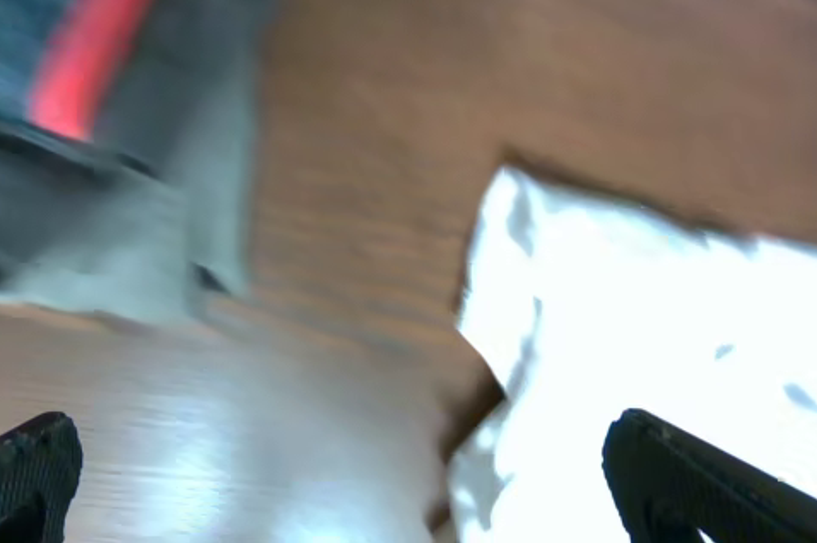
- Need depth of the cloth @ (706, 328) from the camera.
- Depth: 32.4 cm.
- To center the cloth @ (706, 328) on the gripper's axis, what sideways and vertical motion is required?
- You'd move 21.3 cm right and 11.5 cm down.
